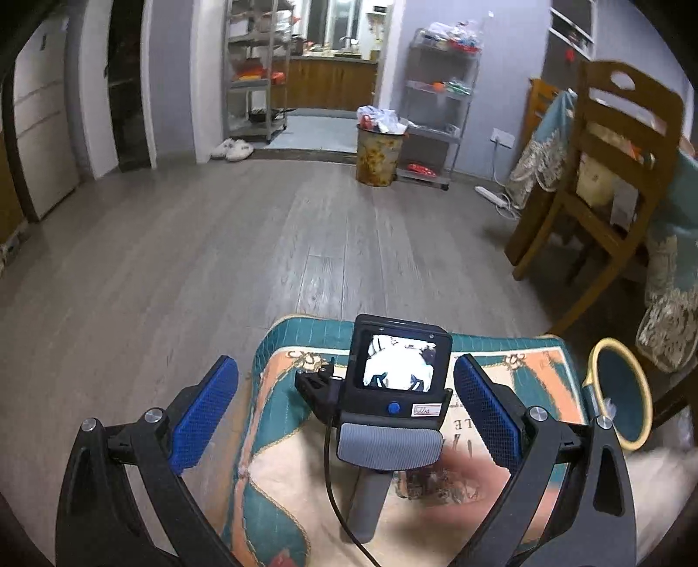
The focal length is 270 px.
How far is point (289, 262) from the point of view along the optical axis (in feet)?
2.700

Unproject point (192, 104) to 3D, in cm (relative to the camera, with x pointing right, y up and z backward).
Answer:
(-93.0, 109.6, -114.8)

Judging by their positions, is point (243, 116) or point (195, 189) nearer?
point (195, 189)

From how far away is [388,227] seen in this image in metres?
1.029

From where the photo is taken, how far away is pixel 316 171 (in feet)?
4.494

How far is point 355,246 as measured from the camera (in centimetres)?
91.6

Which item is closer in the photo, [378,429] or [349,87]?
[378,429]

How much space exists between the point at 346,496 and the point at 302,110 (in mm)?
3364

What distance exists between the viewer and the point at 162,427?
0.060 m

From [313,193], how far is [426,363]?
43.53 inches

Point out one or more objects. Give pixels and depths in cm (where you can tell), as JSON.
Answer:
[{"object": "wooden chair", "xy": [611, 175]}, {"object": "patterned waste can", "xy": [378, 155], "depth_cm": 116.8}, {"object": "quilted cushion", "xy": [279, 419], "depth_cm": 27.8}, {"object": "wood floor", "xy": [306, 227], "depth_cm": 97.2}]

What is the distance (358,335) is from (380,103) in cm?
146.7

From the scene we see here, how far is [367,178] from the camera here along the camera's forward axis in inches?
50.23

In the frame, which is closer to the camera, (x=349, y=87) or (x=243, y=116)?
(x=243, y=116)

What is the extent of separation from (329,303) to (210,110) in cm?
157.8

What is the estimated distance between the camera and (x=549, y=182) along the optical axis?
2.281 ft

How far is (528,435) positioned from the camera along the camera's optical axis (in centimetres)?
6.0

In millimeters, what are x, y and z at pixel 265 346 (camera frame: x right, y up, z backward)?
(-125, -95, -398)
